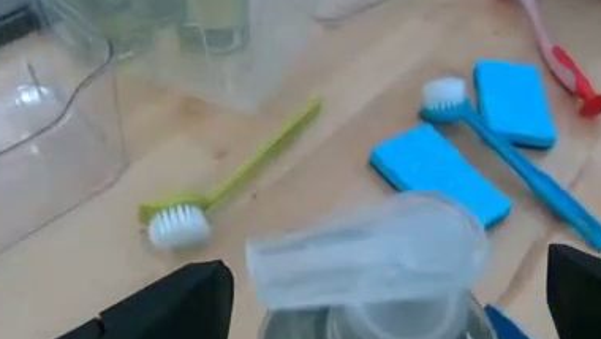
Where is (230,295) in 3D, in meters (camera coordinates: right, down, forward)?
(-0.015, 0.026, 0.108)

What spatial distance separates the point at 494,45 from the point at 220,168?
0.336m

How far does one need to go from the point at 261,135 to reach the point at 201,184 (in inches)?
2.83

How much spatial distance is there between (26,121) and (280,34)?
0.751ft

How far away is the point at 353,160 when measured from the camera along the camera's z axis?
1.426 feet

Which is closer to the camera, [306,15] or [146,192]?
[146,192]

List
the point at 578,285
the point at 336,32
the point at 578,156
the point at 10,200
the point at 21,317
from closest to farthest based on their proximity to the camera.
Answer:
the point at 578,285 < the point at 21,317 < the point at 10,200 < the point at 578,156 < the point at 336,32

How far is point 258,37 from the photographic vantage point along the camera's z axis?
0.400 metres

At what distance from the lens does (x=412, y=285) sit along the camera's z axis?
81mm

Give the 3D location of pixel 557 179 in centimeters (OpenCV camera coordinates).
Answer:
(22.3, 0.9, 42.8)

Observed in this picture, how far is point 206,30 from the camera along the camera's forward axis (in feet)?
1.316

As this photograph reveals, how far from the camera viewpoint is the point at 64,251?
37.1 cm

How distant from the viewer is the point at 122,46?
46.5 centimetres

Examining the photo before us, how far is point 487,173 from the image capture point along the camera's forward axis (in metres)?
0.430

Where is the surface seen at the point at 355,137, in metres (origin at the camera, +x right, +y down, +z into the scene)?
(0.049, -0.029, 0.453)

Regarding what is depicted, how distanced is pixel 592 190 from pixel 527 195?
0.061 meters

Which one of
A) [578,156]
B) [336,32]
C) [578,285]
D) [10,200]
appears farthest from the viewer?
[336,32]

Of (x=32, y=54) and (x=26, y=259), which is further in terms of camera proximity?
(x=32, y=54)

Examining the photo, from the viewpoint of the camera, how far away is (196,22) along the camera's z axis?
15.70 inches

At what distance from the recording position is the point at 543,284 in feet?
1.184

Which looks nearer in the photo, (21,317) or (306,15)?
(21,317)

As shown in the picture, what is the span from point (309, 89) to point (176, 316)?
425 mm

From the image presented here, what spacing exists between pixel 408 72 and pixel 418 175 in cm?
15.0
